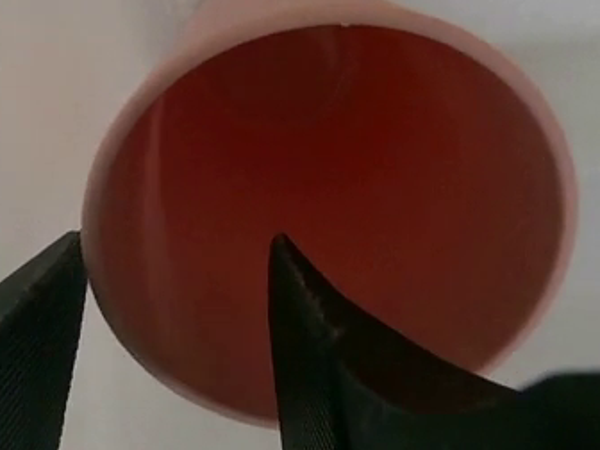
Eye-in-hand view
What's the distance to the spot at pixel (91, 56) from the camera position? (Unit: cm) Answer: 23.2 centimetres
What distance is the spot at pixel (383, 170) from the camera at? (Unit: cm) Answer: 20.0 centimetres
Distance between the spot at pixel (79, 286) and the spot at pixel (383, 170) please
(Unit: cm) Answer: 9.8 centimetres
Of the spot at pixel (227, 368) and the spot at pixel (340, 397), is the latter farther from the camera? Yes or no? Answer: no
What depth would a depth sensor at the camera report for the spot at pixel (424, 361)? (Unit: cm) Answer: 8.6 centimetres
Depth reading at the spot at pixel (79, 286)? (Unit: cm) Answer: 13.1 centimetres
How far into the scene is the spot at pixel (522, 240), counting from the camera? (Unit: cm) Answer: 14.7 centimetres
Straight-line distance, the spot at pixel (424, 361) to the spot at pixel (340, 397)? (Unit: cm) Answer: 2.0 centimetres
